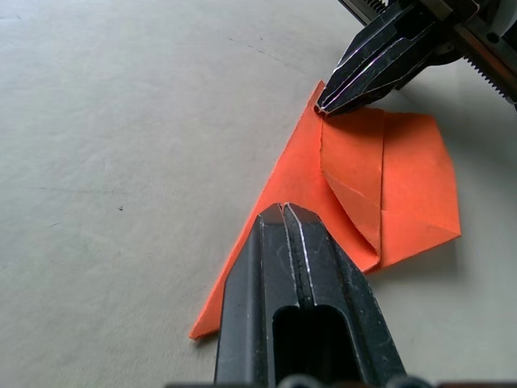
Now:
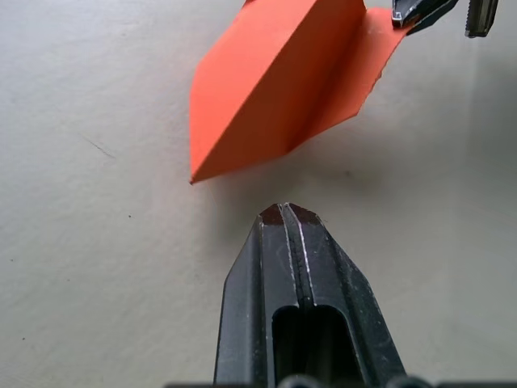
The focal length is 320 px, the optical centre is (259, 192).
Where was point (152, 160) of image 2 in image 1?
[17, 226]
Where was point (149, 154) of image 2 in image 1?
[13, 216]
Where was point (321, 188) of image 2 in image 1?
hidden
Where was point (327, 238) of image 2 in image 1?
on the gripper
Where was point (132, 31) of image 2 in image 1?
[19, 26]
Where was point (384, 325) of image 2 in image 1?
on the gripper
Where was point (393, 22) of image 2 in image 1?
moved
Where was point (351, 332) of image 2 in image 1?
on the gripper
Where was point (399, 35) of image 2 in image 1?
moved
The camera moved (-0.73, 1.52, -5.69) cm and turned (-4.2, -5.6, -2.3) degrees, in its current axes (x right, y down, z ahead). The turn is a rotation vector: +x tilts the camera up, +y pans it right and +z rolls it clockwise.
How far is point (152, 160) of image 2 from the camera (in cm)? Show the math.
Match in image 1: (17, 226)
Lens distortion: small
Without the rotation = (17, 226) rotated by (4.2, 5.6, 2.3) degrees = (63, 193)
Disparity in x = 63 - 152 = -89 px
Pixels from centre = 63 - 259 = -196 px
Depth = (focal length × move right - pixels from centre × move ahead) / disparity = (320 × (-0.73) - (-196) × (-5.69)) / (-89) = (-233.6 - 1115.24) / (-89) = -1348.84 / (-89) = 15.2 cm
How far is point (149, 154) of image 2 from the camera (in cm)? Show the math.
Match in image 1: (13, 216)
Lens distortion: small
Without the rotation = (13, 216) rotated by (4.2, 5.6, 2.3) degrees = (60, 183)
Disparity in x = 60 - 149 = -89 px
Pixels from centre = 60 - 259 = -199 px
Depth = (focal length × move right - pixels from centre × move ahead) / disparity = (320 × (-0.73) - (-199) × (-5.69)) / (-89) = (-233.6 - 1132.31) / (-89) = -1365.91 / (-89) = 15.3 cm
